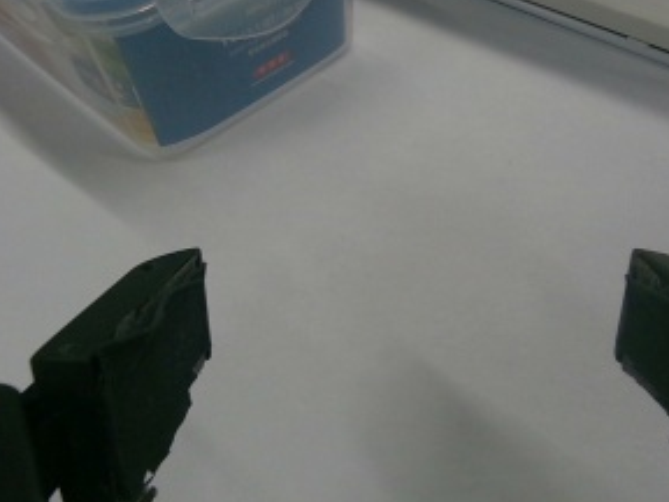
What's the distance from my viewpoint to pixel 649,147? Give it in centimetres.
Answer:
About 19.0 centimetres.
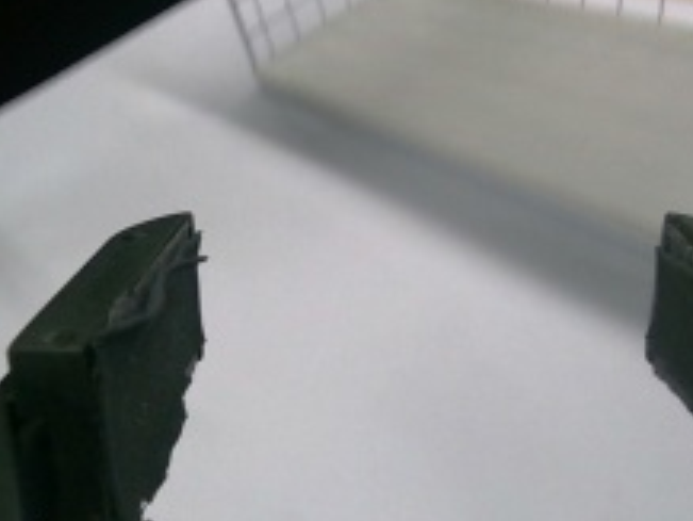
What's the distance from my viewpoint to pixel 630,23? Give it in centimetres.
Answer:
About 39.7 centimetres.
